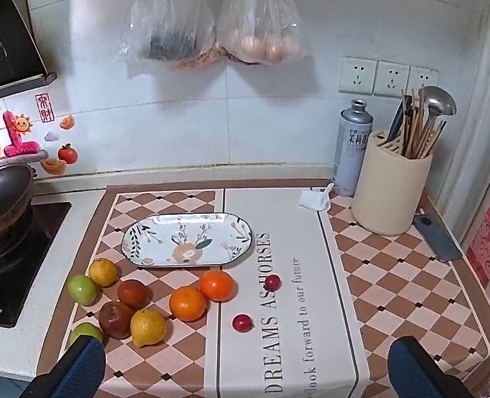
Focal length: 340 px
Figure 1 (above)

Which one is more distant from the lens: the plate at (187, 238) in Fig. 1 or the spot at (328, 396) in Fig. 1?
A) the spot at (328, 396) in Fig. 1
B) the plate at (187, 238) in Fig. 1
B)
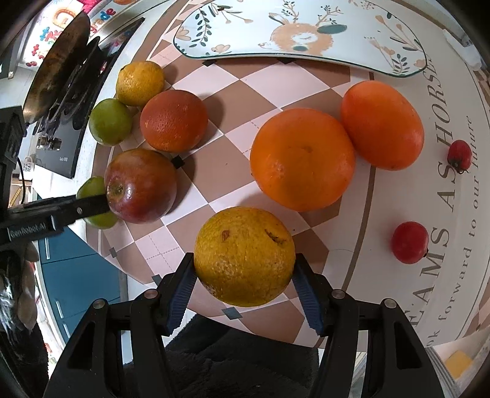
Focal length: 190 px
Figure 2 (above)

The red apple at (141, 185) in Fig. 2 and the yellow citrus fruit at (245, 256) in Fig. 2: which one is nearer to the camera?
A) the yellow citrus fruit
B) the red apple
A)
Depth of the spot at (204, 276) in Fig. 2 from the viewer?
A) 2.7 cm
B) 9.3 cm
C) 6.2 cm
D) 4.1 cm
B)
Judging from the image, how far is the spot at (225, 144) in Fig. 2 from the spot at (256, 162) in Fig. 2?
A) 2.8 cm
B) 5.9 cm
B)
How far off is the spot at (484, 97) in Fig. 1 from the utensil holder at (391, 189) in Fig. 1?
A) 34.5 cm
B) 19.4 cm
A)
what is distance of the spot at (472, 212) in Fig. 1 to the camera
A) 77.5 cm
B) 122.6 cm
A)
